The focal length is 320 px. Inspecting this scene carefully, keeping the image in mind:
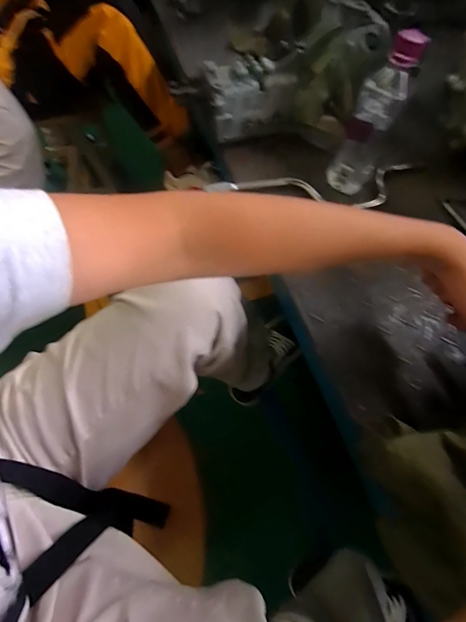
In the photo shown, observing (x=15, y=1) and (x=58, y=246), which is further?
(x=15, y=1)

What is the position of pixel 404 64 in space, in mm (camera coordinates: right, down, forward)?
(204, -293, 375)

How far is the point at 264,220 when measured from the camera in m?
0.227

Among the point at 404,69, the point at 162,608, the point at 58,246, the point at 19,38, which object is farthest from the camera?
the point at 19,38

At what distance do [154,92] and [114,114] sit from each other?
0.320m

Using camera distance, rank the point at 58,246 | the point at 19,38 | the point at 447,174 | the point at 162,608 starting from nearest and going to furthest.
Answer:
the point at 58,246 → the point at 162,608 → the point at 447,174 → the point at 19,38

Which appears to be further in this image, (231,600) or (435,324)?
(435,324)

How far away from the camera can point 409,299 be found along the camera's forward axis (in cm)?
43.7

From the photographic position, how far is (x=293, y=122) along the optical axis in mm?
567

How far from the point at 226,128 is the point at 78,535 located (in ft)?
2.062

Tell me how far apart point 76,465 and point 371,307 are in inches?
17.02

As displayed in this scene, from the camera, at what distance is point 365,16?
0.511 metres

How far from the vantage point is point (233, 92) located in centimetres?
52.3

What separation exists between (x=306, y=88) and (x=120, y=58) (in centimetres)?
50.7

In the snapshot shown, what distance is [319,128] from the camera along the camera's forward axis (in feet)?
1.862

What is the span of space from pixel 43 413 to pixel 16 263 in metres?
0.269

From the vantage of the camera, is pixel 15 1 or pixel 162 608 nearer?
pixel 162 608

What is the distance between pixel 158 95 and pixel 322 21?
457 millimetres

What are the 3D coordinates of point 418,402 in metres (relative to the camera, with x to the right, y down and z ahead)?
(0.213, 0.106, 0.362)

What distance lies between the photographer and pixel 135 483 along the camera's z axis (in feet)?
1.863

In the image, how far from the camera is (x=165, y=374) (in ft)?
1.220

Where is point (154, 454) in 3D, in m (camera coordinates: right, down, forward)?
(-0.150, 0.276, 0.607)

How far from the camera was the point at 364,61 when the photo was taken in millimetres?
503
